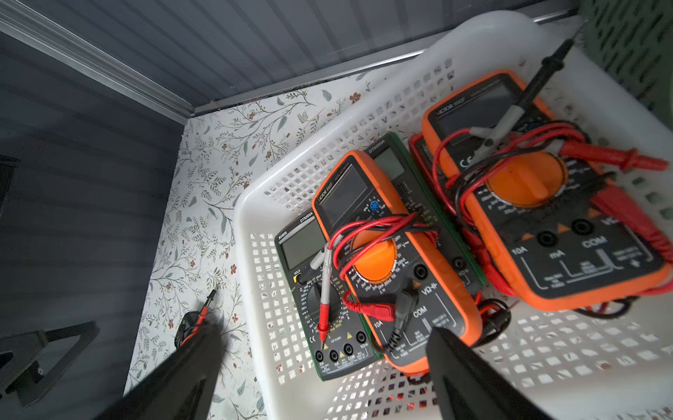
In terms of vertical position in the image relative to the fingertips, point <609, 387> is further down.
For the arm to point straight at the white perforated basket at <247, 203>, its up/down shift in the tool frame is 0.049 metres down.
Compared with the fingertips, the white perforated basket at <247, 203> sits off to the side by 0.108 metres left.
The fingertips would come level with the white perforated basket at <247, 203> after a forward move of 0.223 metres.
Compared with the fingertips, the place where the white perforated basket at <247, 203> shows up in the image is higher.
